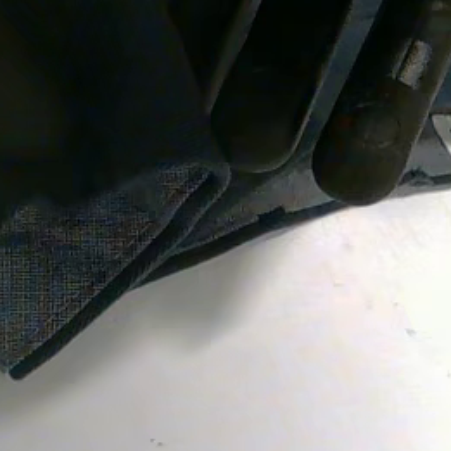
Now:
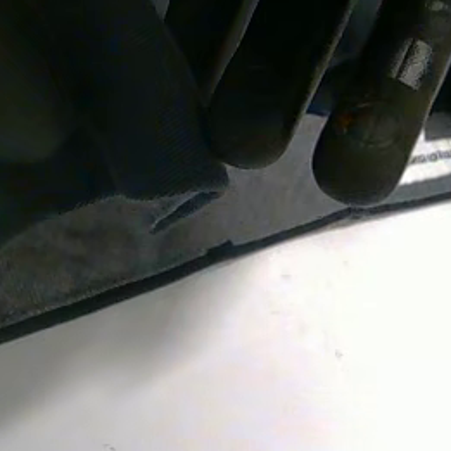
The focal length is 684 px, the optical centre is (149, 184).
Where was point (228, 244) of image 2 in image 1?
[280, 211]
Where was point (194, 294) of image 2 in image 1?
[249, 263]
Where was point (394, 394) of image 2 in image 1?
out of view
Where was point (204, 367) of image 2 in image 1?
[263, 345]
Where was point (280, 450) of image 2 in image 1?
[354, 440]
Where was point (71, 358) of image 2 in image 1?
[110, 335]
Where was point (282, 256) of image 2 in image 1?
[343, 222]
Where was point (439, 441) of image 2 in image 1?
out of view
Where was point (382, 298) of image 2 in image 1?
out of view
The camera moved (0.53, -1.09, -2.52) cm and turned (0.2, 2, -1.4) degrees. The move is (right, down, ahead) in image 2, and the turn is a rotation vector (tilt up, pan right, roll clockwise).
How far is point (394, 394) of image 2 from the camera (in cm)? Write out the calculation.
Match in image 1: out of view, so can't triangulate
Depth ≈ 22.5 cm
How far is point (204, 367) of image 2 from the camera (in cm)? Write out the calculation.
Match in image 1: (263, 345)
Lens distortion: small
Without the rotation = (263, 345) rotated by (-0.2, -2, 1.4) degrees = (235, 349)
Disparity in x = 235 - 204 = 31 px
Pixels from centre = 235 - 149 = 86 px
Depth = (focal length · move right - pixels from centre · move ahead) / disparity = (684 · 0.53 - 86 · (-2.52)) / 31 = (362.52 - (-216.72)) / 31 = 579.24 / 31 = 18.7 cm
